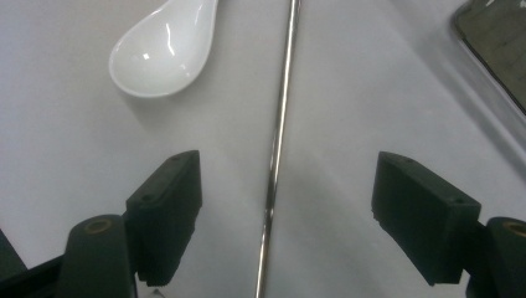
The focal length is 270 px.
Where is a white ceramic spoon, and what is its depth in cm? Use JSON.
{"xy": [159, 52], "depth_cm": 13.1}
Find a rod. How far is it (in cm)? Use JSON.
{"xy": [259, 276], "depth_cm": 13.7}
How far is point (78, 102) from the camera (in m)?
0.14
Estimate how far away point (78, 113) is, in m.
0.14
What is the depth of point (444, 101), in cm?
14.5
